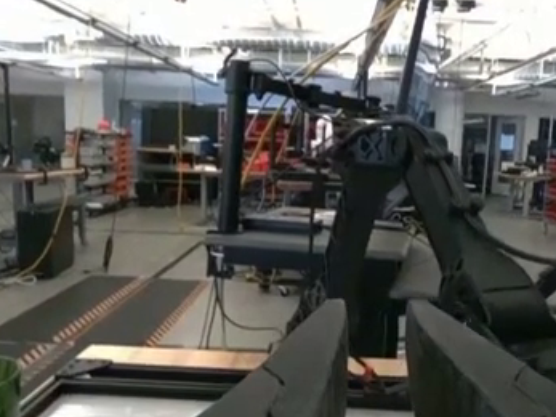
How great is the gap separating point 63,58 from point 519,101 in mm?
5085

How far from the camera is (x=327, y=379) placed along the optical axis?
0.07 m

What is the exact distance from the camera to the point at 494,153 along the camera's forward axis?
5.72 metres

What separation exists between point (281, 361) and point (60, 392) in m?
1.00

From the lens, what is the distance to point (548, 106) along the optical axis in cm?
564.0

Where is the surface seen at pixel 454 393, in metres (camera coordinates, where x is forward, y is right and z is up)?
(0.071, 0.025, -0.026)

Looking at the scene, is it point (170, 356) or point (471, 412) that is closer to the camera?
point (471, 412)

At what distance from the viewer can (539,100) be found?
564.6 cm

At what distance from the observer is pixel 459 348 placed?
0.08 meters

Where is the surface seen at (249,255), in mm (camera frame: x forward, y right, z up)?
(1379, -73, -126)

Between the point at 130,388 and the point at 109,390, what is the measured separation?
37 millimetres

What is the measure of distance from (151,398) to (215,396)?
0.372ft

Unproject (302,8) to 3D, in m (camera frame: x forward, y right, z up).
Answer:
(5.635, 0.268, 2.127)

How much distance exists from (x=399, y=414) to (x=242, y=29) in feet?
17.81

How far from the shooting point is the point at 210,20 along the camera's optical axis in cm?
578.9

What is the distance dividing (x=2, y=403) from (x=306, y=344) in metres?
0.52

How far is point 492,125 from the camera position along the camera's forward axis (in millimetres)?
5698

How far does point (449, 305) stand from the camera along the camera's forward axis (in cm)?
48.7

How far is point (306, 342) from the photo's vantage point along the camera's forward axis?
8.1 centimetres
